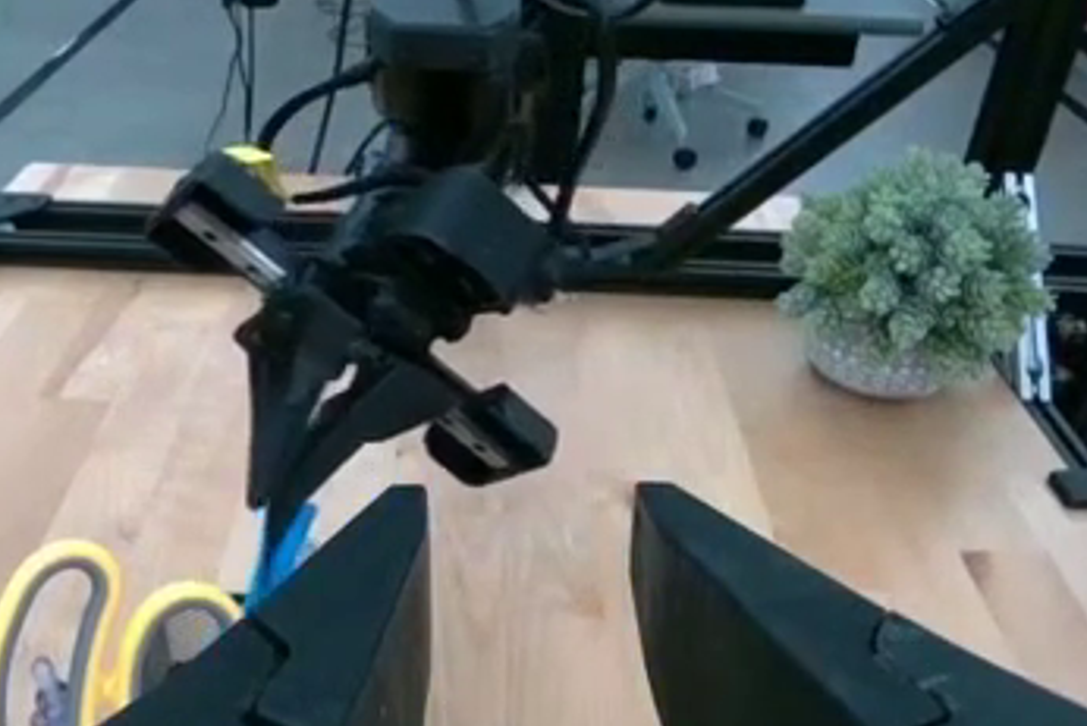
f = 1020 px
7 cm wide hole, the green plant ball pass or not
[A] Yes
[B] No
B

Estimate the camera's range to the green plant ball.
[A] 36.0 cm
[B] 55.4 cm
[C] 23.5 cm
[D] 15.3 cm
B

